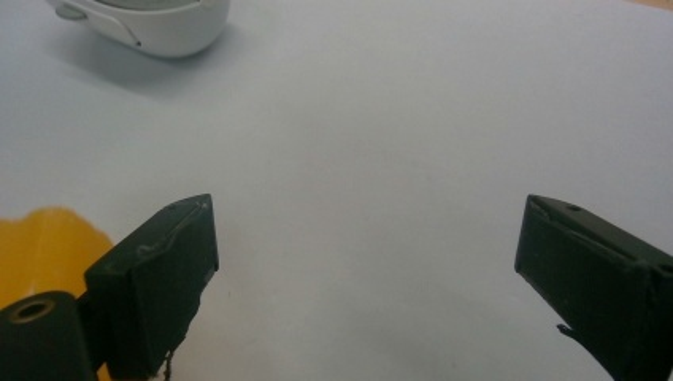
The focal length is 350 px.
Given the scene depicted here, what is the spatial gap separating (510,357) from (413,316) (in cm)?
4.4

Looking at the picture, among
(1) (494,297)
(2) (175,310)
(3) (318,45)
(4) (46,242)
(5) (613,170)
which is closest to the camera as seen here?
(2) (175,310)

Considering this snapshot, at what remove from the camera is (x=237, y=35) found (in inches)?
10.43

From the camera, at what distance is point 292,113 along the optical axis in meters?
0.223

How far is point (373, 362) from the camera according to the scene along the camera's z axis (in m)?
0.149

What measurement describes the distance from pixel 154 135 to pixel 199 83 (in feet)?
0.164

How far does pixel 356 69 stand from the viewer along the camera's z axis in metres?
0.246

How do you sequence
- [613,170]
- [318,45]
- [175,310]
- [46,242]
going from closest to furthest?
[175,310] → [46,242] → [613,170] → [318,45]

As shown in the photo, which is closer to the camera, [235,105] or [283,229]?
[283,229]

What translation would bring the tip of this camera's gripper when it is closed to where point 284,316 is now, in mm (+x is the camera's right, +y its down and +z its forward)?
(-32, 52, 46)

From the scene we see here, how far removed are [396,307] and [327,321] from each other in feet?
0.106

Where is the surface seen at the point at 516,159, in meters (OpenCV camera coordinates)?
(0.108, -0.018, 0.205)

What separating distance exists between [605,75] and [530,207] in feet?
0.745

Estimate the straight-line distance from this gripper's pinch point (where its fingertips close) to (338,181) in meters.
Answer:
0.085

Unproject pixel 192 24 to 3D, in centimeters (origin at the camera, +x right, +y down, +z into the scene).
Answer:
(-9.0, -10.4, 21.6)

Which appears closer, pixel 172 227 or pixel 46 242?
pixel 172 227

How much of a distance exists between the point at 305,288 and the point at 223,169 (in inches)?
3.39

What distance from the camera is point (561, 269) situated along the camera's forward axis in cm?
7.6

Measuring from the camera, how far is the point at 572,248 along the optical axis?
0.073 m

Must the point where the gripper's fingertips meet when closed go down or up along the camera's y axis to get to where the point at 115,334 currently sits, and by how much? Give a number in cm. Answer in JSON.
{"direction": "down", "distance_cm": 1.9}

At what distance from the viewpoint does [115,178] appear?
197 mm

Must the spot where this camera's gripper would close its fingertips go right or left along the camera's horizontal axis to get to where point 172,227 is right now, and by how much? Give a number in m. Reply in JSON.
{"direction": "left", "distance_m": 0.045}

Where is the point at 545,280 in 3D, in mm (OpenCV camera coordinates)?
(49, 21, 80)

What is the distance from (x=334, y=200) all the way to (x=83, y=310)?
0.453ft

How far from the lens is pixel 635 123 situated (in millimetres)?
219

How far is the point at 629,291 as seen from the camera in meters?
0.062

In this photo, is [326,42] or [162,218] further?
[326,42]
